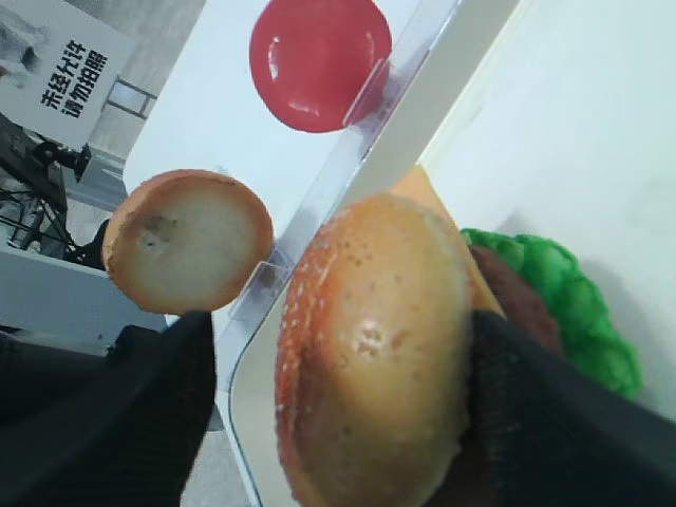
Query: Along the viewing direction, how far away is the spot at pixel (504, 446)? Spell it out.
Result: four inches
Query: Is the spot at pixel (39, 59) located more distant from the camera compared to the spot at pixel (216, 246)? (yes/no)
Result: yes
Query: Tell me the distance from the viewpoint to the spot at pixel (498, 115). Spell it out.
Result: ten inches
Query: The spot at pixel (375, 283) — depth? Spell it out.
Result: five inches
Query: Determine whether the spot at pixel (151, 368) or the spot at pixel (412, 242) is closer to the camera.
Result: the spot at pixel (151, 368)
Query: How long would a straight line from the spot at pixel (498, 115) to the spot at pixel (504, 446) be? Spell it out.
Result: seven inches
